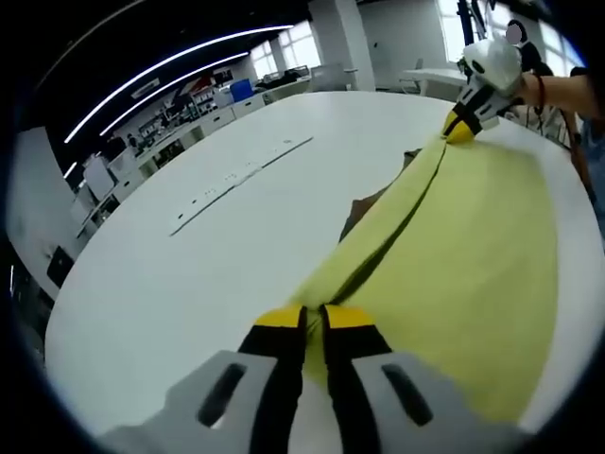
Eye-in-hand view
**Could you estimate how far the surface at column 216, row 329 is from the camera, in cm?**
Depth: 12.9 cm.

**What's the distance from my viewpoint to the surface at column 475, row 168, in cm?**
Close to 17.6 cm.

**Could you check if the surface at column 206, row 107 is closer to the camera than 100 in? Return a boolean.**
false

